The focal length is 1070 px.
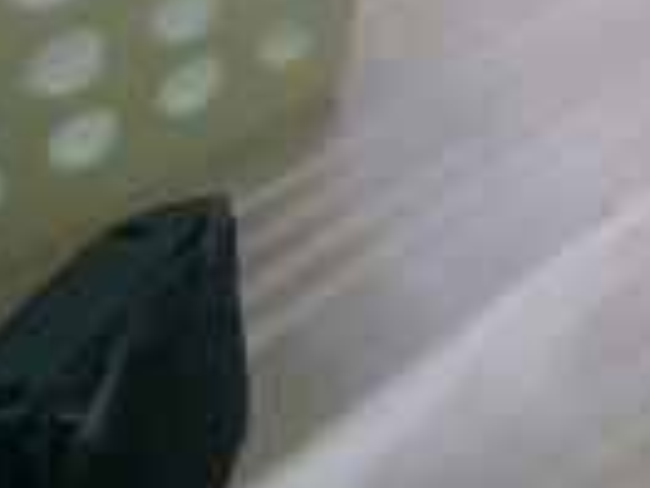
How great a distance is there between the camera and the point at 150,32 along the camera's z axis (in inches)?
5.05

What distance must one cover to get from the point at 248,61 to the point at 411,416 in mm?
52

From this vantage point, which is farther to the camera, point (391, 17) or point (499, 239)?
point (391, 17)

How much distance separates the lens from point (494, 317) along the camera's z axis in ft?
0.503

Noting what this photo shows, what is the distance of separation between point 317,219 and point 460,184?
2.3 cm

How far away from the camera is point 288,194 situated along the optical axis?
0.162m

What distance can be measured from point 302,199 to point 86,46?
0.154 feet

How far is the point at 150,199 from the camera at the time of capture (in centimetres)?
16.0

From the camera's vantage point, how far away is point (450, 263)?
0.157 meters

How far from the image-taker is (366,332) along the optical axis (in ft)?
0.496

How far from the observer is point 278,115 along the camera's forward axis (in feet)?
0.538

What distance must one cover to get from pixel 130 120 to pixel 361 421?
49 mm

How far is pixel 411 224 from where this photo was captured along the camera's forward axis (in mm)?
160

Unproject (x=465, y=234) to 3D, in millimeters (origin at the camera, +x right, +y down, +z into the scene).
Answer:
(21, -2, 160)

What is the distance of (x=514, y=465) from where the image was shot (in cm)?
14.2

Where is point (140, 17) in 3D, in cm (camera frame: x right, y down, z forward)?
(-2.0, -2.6, 12.5)

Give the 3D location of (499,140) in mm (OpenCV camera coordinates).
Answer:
(28, -17, 169)

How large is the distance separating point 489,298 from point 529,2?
2.35 inches

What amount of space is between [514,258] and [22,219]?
67mm

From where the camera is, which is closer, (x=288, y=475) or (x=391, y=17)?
(x=288, y=475)

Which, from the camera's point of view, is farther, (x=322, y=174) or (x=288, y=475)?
(x=322, y=174)
